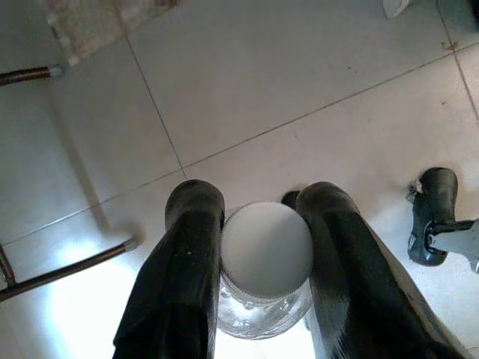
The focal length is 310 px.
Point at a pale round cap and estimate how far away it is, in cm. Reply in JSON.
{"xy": [266, 243], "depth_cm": 8.1}
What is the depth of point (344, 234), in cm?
6.8
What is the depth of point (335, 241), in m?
0.068
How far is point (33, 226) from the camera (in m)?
0.753
